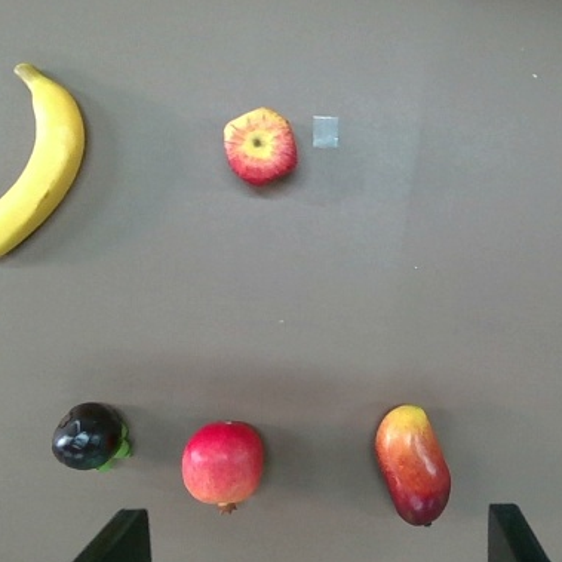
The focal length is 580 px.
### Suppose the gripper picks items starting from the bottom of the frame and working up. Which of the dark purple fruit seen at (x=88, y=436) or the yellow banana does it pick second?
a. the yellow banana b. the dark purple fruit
a. the yellow banana

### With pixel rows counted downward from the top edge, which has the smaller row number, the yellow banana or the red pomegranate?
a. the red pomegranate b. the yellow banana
b. the yellow banana

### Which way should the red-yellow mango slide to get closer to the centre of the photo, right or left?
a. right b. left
b. left

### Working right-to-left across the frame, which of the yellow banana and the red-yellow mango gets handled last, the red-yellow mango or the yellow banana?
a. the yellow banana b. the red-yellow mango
a. the yellow banana

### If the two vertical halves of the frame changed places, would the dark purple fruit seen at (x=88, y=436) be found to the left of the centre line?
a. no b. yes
a. no

